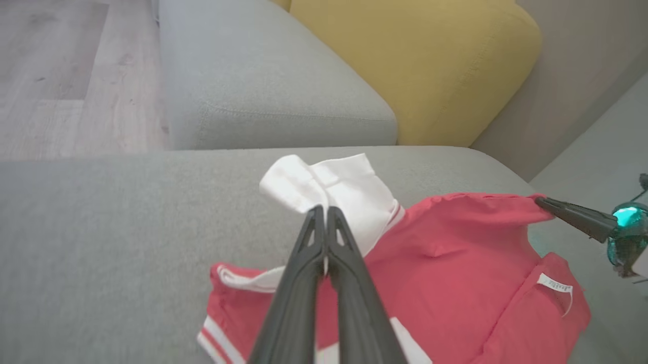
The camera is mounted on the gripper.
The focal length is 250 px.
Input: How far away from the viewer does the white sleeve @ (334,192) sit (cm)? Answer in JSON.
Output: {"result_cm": 13.9}
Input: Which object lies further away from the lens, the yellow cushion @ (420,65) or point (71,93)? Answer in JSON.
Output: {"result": "point (71,93)"}
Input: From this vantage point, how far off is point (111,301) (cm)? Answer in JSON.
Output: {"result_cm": 16.5}
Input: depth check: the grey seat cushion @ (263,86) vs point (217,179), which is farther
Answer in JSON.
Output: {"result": "grey seat cushion @ (263,86)"}
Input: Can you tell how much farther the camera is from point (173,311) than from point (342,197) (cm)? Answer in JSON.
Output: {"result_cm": 3.3}
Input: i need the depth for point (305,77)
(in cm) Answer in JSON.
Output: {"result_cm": 60.8}
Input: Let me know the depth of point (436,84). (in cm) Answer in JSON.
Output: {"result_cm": 66.2}
